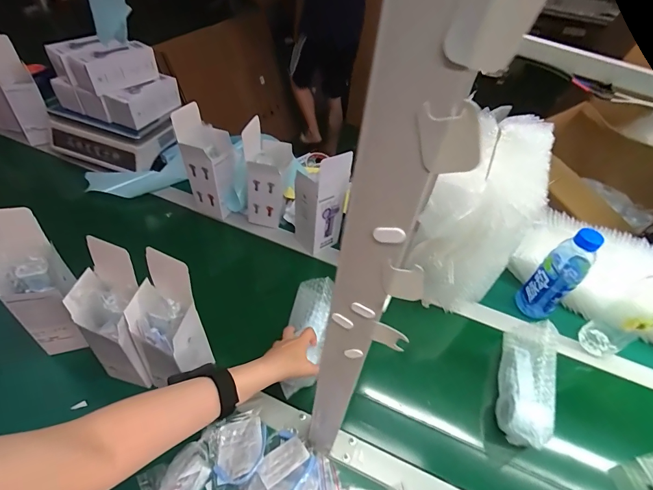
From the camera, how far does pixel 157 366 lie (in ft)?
1.695

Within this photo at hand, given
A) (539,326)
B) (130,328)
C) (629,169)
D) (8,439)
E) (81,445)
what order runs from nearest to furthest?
(8,439), (81,445), (130,328), (539,326), (629,169)

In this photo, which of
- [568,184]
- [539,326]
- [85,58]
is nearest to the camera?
[539,326]

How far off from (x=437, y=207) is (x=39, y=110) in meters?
1.021

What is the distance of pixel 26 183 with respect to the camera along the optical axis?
1140 millimetres

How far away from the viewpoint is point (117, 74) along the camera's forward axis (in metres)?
0.799

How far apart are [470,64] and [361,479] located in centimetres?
54.8

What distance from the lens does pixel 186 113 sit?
718 mm

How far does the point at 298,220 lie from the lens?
0.802m

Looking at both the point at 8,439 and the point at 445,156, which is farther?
the point at 8,439

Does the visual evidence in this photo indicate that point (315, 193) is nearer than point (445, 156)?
No

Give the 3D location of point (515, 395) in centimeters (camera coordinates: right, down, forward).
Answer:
(30.5, 24.3, 57.9)

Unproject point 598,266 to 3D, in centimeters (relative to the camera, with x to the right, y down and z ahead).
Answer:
(57.6, 4.6, 76.4)

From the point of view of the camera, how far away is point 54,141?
924 mm

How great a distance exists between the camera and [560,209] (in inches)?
33.40

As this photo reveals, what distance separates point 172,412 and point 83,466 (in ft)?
0.312

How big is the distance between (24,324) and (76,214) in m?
0.750

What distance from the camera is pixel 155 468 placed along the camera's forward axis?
499 mm

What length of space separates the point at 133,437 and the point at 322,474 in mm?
261

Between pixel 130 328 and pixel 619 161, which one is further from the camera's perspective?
pixel 619 161

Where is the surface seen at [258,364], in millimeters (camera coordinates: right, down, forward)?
(-94, 165, 495)

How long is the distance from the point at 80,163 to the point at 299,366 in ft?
2.730

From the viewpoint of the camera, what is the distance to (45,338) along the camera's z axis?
1.844ft
